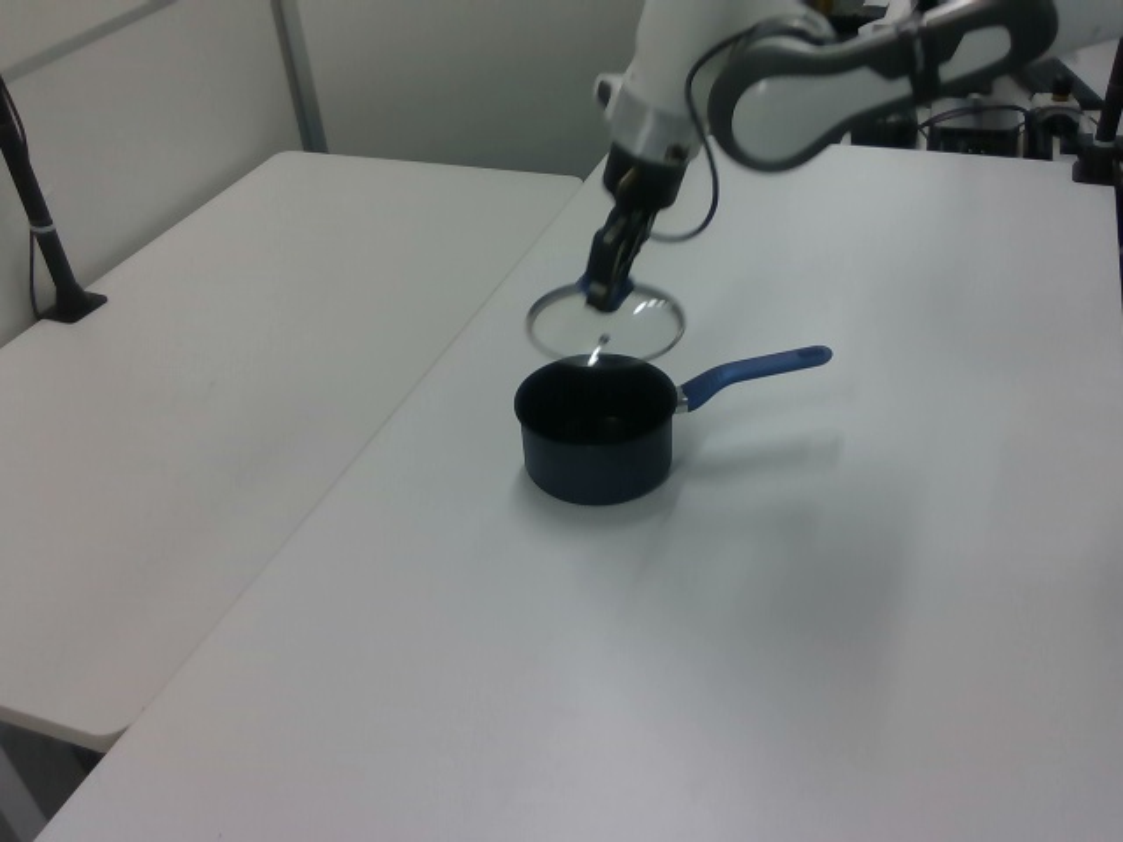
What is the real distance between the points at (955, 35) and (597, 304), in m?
0.416
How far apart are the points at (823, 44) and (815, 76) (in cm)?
7.4
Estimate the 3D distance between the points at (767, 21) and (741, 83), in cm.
10.0
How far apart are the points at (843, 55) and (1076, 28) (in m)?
0.171
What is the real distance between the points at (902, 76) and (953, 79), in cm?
3.8
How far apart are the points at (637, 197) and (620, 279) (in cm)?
14.6
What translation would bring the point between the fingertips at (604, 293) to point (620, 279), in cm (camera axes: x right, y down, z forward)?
1.7, -1.7, 1.6
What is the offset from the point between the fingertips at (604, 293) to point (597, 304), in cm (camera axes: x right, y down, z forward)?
-0.9, 1.5, -3.9
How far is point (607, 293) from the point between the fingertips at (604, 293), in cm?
4.3
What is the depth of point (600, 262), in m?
1.014
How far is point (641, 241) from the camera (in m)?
1.081
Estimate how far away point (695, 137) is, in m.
0.955
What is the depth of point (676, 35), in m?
0.887
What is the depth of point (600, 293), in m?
1.061
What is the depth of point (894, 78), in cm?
80.3
